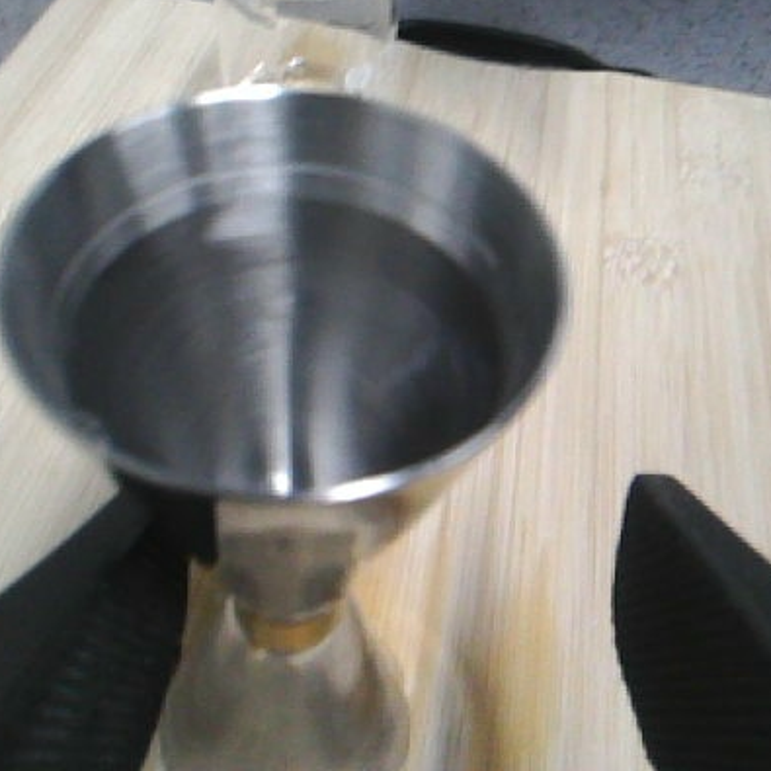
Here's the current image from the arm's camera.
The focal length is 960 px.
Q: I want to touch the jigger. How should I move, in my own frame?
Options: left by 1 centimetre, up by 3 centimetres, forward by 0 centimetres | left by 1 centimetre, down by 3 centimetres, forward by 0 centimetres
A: left by 1 centimetre, up by 3 centimetres, forward by 0 centimetres
